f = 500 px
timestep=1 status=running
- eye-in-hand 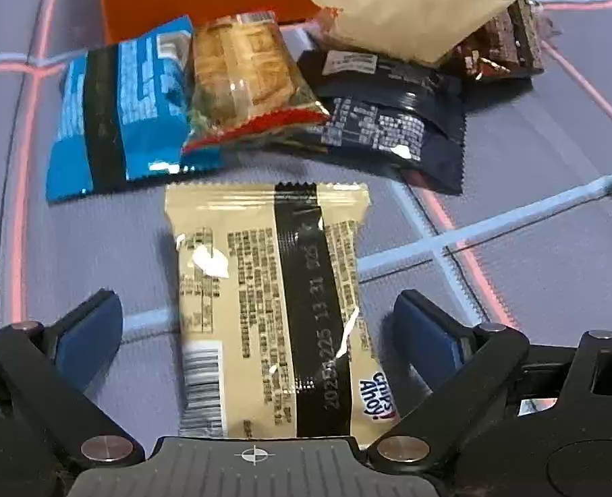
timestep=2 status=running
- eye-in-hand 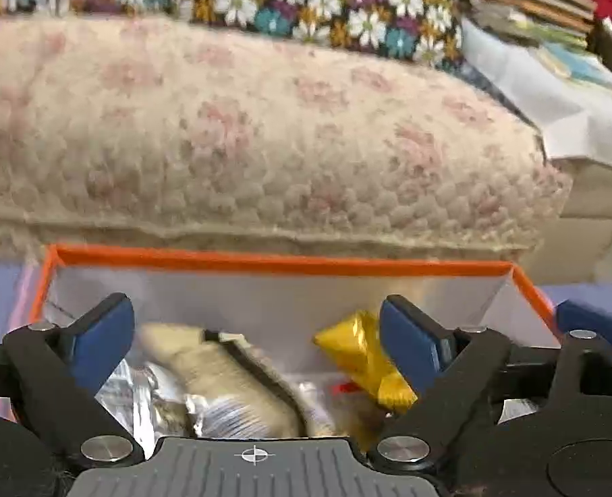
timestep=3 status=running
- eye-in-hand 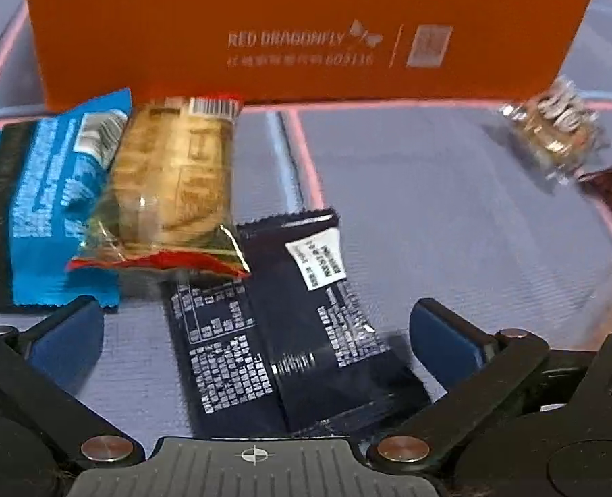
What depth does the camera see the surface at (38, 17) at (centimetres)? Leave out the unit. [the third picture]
16.9
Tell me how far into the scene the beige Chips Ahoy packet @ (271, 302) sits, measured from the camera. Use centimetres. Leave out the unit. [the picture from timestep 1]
14.4
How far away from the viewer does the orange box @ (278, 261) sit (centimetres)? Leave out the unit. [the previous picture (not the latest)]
26.9
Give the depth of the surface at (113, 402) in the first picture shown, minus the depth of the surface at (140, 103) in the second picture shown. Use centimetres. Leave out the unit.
-50.9
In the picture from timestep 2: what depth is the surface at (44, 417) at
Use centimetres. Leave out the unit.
6.7
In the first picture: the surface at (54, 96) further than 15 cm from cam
yes
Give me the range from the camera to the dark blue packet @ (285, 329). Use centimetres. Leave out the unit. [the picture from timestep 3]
14.6
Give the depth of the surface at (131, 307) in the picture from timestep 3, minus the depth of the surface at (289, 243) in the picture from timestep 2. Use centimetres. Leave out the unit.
-60.2
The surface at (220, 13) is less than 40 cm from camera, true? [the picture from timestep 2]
no
